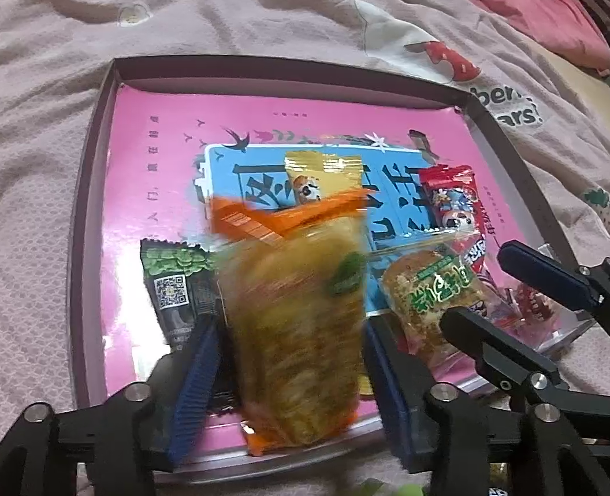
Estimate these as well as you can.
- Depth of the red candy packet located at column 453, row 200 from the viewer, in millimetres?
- The red candy packet located at column 453, row 200 has a depth from the camera of 206 mm.
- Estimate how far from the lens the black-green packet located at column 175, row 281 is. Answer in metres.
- The distance from the camera to the black-green packet located at column 175, row 281 is 0.136 m.
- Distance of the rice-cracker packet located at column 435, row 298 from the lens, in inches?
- The camera is separated from the rice-cracker packet located at column 435, row 298 by 6.1 in.
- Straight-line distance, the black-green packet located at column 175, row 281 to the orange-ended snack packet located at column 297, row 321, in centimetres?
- Measured point to point, the black-green packet located at column 175, row 281 and the orange-ended snack packet located at column 297, row 321 are 6.0 cm apart.
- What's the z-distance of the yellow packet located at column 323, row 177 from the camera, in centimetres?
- Measured from the camera, the yellow packet located at column 323, row 177 is 16.9 cm away.
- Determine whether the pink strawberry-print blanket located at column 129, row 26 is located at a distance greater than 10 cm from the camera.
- yes
